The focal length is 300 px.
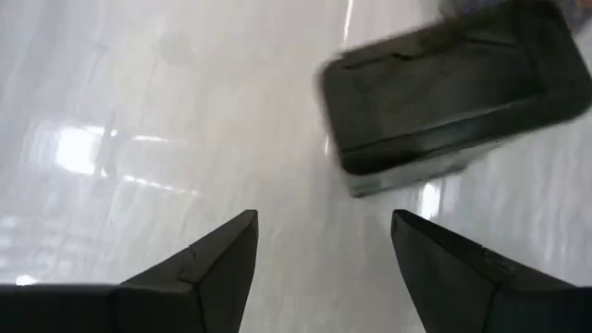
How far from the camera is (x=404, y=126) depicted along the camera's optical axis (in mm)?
63

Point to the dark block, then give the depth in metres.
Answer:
(454,92), 0.062 metres

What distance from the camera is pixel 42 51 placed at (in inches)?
7.86

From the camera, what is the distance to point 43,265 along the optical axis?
17.3cm

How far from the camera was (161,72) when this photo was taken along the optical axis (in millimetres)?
178

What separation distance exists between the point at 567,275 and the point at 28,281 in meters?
0.275

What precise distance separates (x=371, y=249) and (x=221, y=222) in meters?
0.077

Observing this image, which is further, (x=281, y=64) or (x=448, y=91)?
(x=281, y=64)

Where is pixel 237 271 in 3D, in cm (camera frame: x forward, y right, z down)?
(8.1, -1.7, 2.8)

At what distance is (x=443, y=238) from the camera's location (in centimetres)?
8.0

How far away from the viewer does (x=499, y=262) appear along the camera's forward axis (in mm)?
66

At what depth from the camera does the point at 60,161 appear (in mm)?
182

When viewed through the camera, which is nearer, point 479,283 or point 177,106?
point 479,283

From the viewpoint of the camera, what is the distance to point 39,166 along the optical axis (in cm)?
18.5

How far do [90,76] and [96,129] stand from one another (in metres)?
0.037

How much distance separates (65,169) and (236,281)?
164mm

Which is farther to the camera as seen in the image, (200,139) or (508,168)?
(200,139)

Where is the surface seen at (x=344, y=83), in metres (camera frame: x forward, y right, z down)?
(0.067, 0.010, -0.019)
